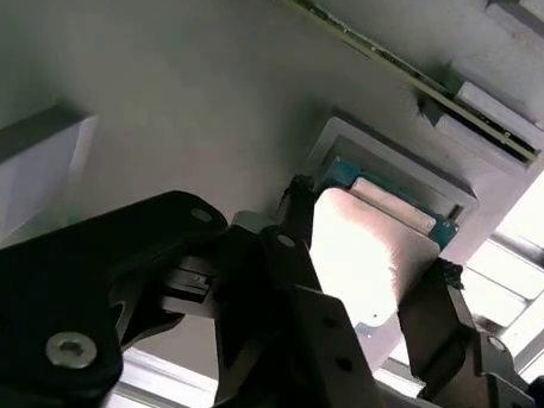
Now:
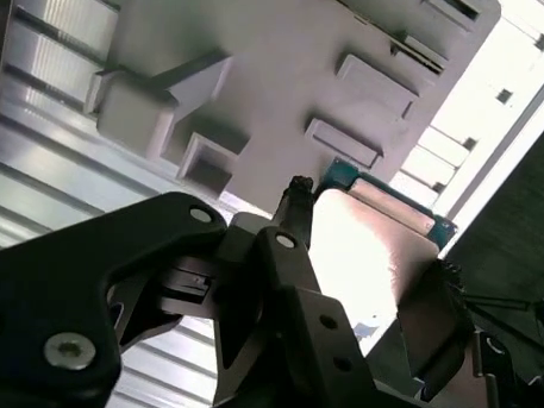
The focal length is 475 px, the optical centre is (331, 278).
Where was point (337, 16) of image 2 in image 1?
[305, 34]
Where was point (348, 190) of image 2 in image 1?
moved
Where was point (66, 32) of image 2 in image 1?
out of view
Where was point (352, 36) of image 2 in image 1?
[339, 75]
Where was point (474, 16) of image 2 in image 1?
out of view
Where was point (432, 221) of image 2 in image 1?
moved
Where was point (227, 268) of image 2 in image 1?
on the gripper
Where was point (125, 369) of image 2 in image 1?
out of view
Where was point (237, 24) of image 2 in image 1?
[95, 52]
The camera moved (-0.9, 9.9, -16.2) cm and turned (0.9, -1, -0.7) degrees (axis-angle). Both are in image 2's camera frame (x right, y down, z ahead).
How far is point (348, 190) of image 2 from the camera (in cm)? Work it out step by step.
Same point in image 1: it moved, so can't triangulate
Estimated depth: about 13.6 cm
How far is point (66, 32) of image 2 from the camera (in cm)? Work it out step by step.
Same point in image 1: out of view, so can't triangulate
Estimated depth: about 32.3 cm
